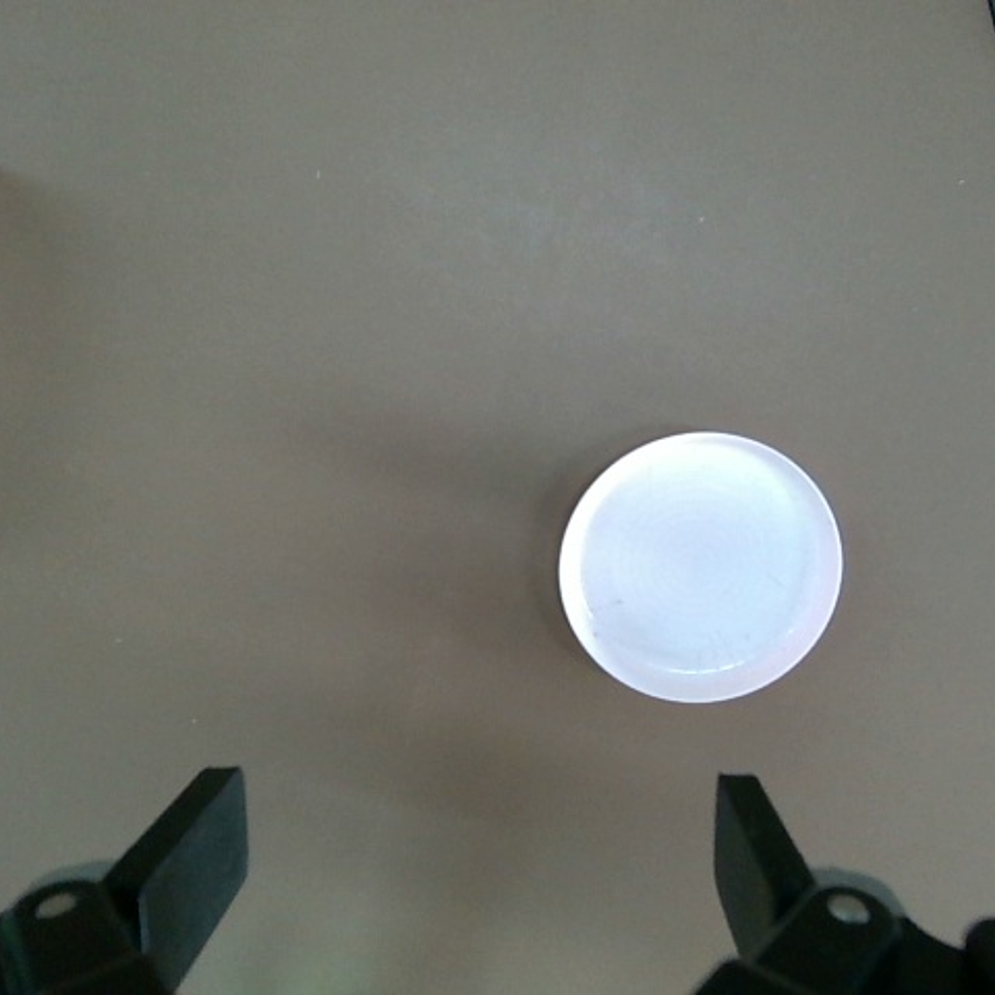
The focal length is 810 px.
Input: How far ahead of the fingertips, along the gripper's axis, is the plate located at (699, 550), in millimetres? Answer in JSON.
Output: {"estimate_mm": 374}
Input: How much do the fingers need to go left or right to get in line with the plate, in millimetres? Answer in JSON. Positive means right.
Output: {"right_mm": 120}
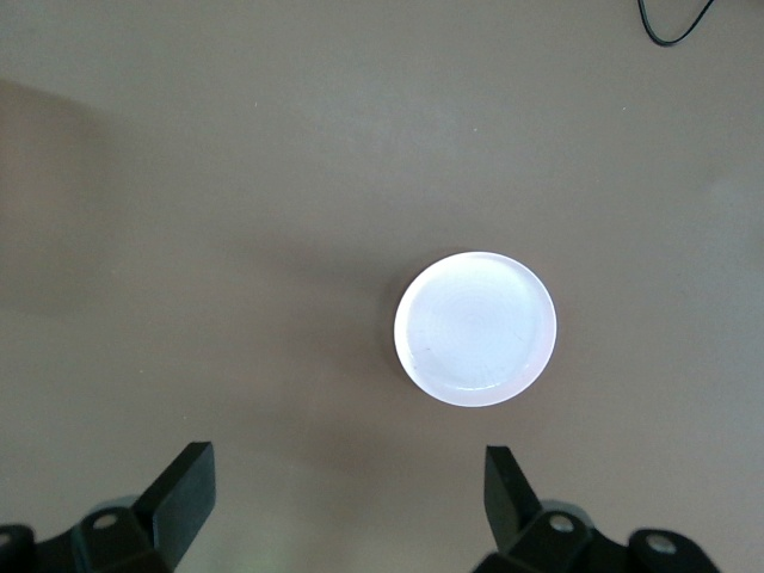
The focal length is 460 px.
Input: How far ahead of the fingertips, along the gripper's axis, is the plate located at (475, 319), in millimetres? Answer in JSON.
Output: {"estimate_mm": 376}
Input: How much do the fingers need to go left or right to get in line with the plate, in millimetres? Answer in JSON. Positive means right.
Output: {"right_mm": 120}
